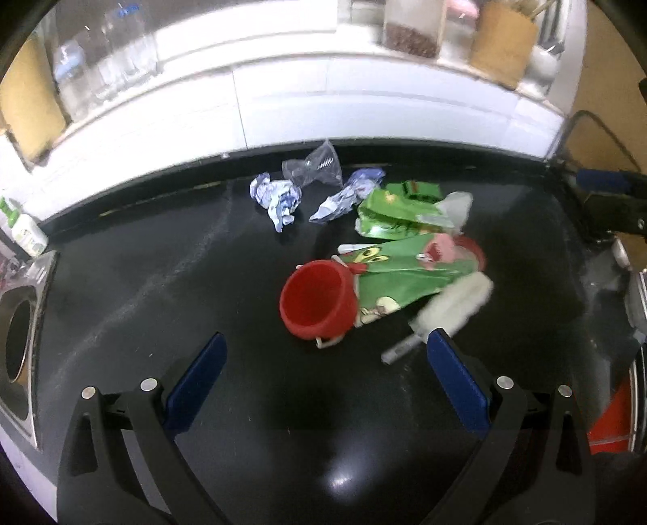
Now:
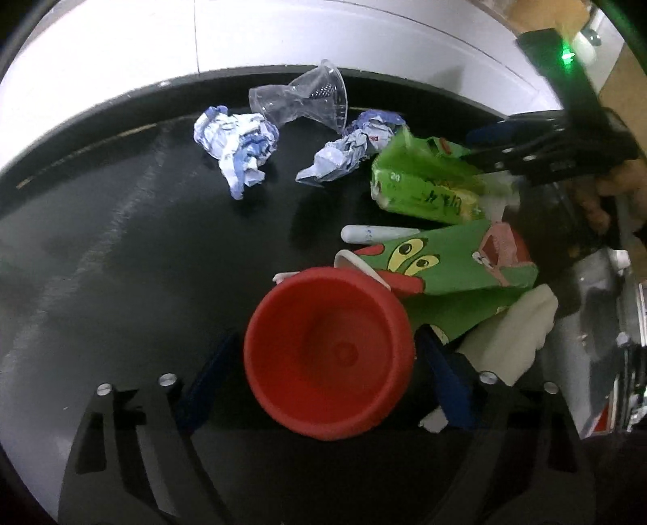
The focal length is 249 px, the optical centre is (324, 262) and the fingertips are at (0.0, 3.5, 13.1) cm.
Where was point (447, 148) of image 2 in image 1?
[416, 189]
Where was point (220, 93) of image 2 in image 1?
[264, 163]
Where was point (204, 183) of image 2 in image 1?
[258, 223]
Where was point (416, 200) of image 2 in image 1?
[385, 228]
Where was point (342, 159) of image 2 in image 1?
[335, 207]
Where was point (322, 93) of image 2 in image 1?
[325, 165]
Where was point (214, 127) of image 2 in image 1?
[262, 188]
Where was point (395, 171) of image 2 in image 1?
[372, 211]
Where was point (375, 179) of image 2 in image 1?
[359, 217]
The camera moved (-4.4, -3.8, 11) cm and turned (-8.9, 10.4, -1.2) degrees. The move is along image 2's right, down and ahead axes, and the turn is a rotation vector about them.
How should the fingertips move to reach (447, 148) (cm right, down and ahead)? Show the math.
Same point in image 1: (416, 189)
Lens distortion: too large to triangulate
Estimated depth ≈ 18.8 cm
Right of the camera ≈ 11.1 cm
Down from the camera ≈ -10.3 cm
From the fingertips = (right, down, depth) − fingertips = (11.1, -10.3, 18.8) − (0.0, 3.5, 13.1) = (11.1, -13.8, 5.7) cm
If I closed now, would that point be between the fingertips? no
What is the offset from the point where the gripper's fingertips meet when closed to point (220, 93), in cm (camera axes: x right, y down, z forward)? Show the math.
Same point in image 1: (264, 163)
Lens distortion: too large to triangulate
Estimated depth ≈ 17.5 cm
Right of the camera ≈ -9.5 cm
Down from the camera ≈ -15.5 cm
From the fingertips = (right, down, depth) − fingertips = (-9.5, -15.5, 17.5) − (0.0, 3.5, 13.1) = (-9.5, -19.0, 4.4) cm
If I closed now, would that point be between the fingertips? no
